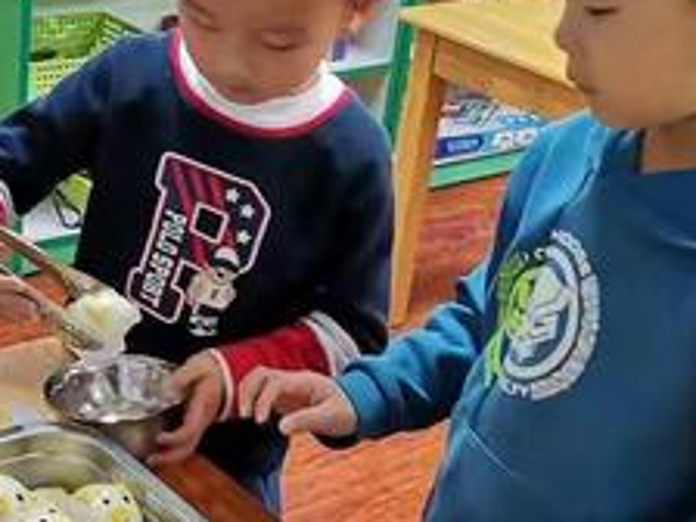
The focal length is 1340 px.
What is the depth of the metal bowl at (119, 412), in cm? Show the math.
Endpoints: (49, 375), (167, 427)
True size ≈ 10.9 cm
Size in pixels = √((167 - 49)² + (427 - 375)²) = 129 px
Depth = focal length · true size / size in pixels = 1340 · 10.9 / 129 = 113.2 cm
